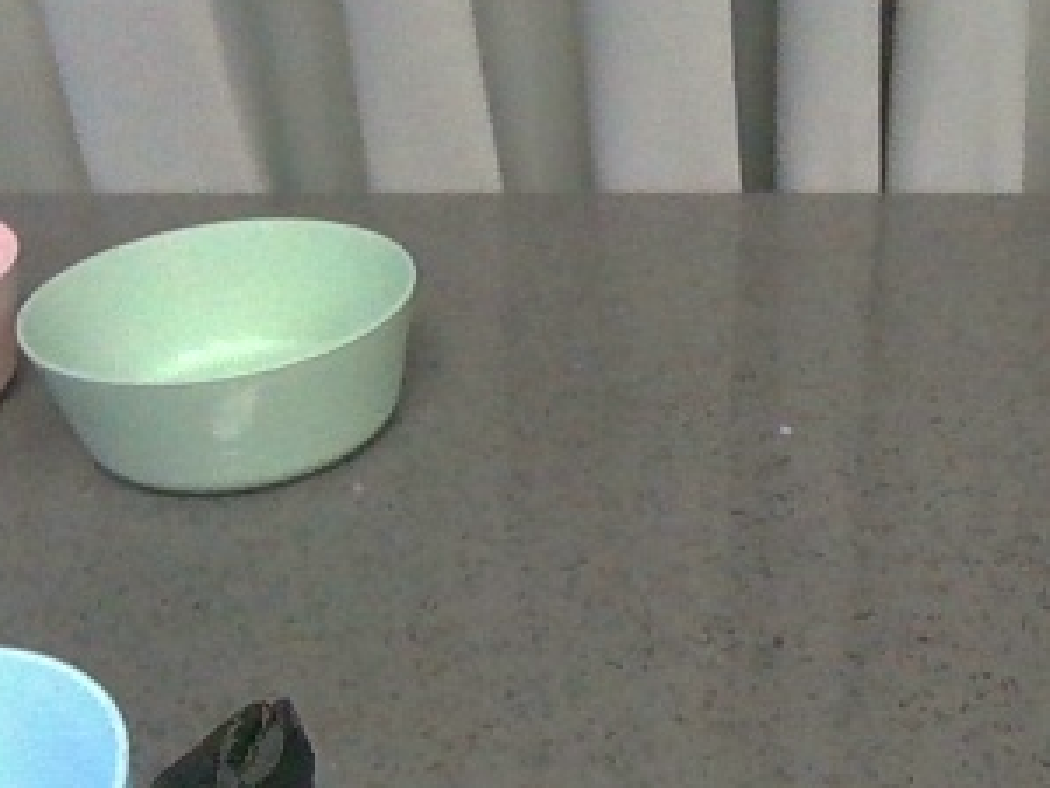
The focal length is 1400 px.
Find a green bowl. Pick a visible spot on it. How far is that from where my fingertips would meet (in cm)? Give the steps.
Where the fingertips would meet: at (828, 729), depth ≈ 10.0 cm
Green bowl: at (253, 383), depth ≈ 38.7 cm
Forward = object depth - fingertip depth = 38.7 - 10.0 = 28.7 cm
Right of the fingertips ≈ -13.7 cm
Down from the fingertips ≈ -3.2 cm
Total distance = sqrt(forward^2 + right^2 + down^2) = sqrt(28.7^2 + (-13.7)^2 + (-3.2)^2) = 32.0 cm
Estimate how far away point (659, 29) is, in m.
0.60
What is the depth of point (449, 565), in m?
0.39
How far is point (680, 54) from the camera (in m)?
0.61
